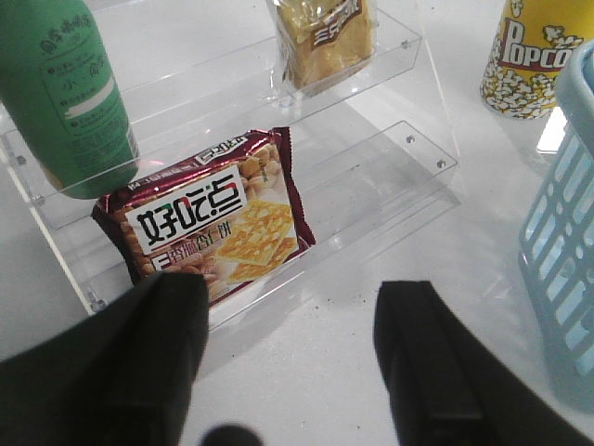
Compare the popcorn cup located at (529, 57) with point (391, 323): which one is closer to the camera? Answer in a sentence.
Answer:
It's point (391, 323).
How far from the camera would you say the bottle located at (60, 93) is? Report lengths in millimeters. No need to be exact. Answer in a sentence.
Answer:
The bottle located at (60, 93) sits about 259 mm away.
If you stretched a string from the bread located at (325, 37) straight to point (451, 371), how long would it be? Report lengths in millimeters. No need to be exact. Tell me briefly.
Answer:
Looks like 312 mm.
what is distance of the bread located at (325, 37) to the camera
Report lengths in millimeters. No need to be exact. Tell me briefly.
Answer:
351 mm, roughly.
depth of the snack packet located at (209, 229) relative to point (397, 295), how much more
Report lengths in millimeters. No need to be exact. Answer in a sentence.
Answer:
The snack packet located at (209, 229) is 219 mm farther back.
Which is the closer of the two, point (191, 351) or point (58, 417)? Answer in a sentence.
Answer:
Point (58, 417) is closer to the camera.
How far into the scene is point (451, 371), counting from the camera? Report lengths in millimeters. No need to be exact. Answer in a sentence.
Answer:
I'd say 80 mm.
